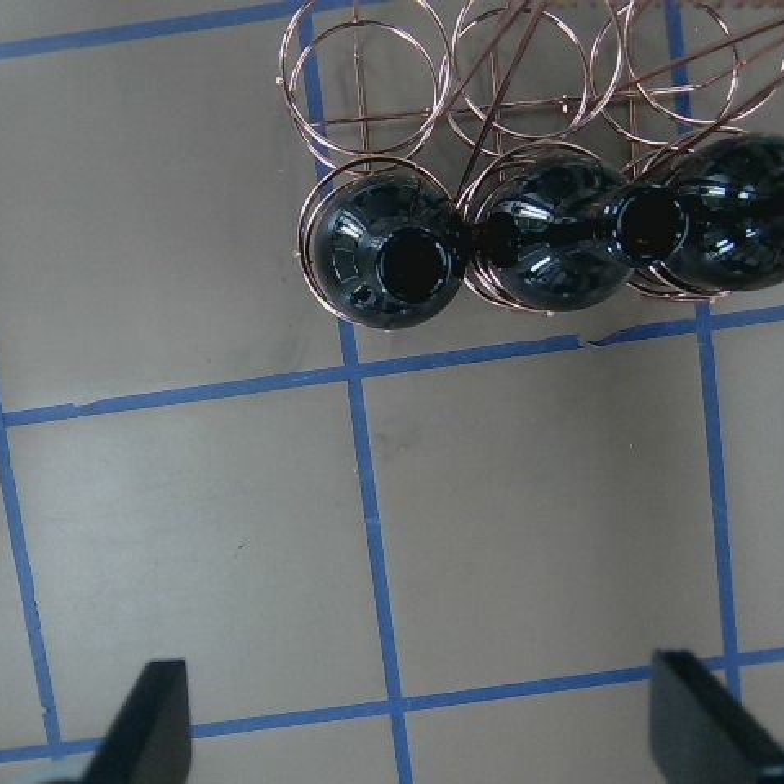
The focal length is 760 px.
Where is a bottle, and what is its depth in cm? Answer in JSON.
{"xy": [758, 195], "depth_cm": 32.1}
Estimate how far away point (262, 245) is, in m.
0.504
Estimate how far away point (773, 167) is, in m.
0.328
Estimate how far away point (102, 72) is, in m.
0.493
